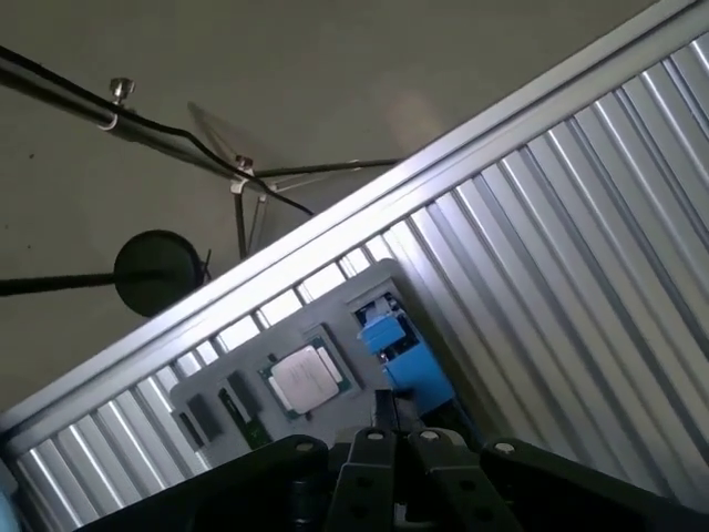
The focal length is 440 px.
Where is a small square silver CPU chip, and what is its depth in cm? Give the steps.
Pixel: (304, 381)
Opposite edges: (277, 396), (332, 363)
Span in pixels = √((332 − 277)² + (396 − 363)²) = 64 px
True span ≈ 4.9 cm
Depth = focal length × true span ÷ span in pixels = 440 × 4.9 ÷ 64 = 33.7 cm
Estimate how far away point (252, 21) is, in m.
1.162
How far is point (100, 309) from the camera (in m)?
1.147
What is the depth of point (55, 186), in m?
1.159
